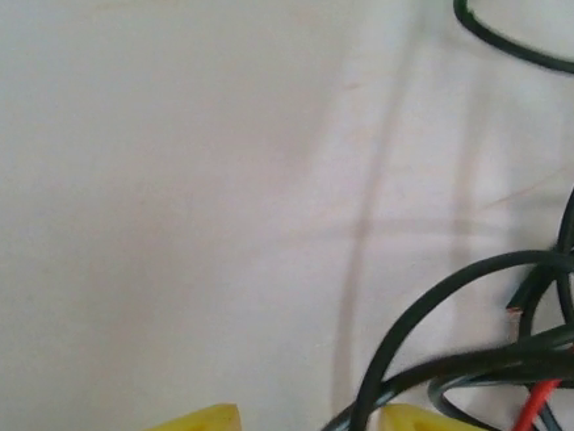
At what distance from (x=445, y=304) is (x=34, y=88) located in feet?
0.341

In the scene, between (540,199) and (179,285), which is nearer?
(179,285)

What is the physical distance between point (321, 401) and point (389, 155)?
0.060 m

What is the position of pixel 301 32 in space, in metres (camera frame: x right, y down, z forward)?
(0.004, -0.044, 0.126)

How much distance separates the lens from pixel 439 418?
0.082 m

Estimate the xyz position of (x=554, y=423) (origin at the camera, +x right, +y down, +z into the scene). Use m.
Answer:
(0.066, 0.051, 0.122)

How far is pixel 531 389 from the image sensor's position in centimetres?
11.7

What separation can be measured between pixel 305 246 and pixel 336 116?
0.033 metres

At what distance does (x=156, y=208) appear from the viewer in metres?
0.112

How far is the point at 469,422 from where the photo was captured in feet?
0.389

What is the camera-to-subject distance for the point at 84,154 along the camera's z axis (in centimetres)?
11.0

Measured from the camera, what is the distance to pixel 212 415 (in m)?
0.085

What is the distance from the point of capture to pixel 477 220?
129mm

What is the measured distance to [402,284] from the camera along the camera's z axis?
122mm

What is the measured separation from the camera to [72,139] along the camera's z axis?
4.34 inches

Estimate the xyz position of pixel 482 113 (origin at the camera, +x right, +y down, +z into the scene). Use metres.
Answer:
(0.051, -0.027, 0.135)

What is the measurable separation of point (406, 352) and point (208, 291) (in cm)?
4.8

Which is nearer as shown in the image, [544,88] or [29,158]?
[29,158]

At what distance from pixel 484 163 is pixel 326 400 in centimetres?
7.1

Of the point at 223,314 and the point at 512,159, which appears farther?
the point at 512,159

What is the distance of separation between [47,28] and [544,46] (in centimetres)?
12.6
